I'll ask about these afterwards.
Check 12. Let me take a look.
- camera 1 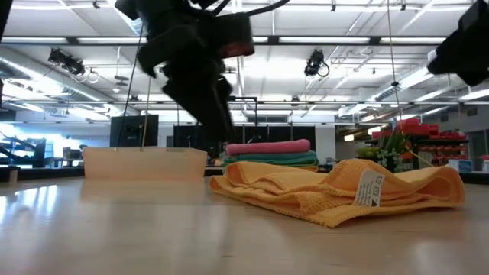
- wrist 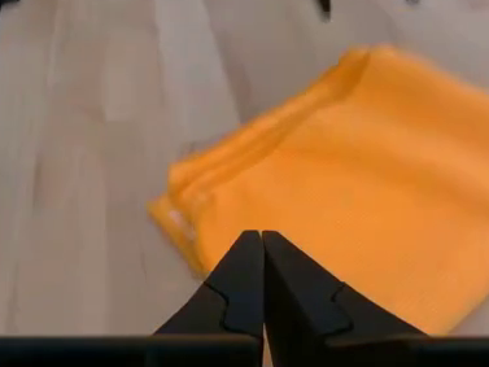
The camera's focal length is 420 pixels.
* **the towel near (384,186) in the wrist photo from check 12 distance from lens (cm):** 22
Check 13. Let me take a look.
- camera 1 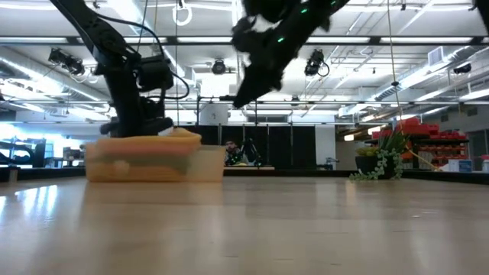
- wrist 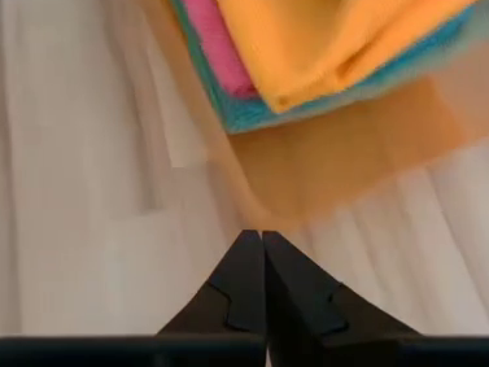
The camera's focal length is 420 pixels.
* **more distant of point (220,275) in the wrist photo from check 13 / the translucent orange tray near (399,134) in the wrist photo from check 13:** translucent orange tray near (399,134) in the wrist photo from check 13
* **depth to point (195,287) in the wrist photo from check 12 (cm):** 21
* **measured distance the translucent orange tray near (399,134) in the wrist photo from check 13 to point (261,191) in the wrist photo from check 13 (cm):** 10
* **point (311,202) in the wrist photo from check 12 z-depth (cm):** 22
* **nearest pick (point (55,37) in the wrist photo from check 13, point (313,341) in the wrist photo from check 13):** point (313,341) in the wrist photo from check 13
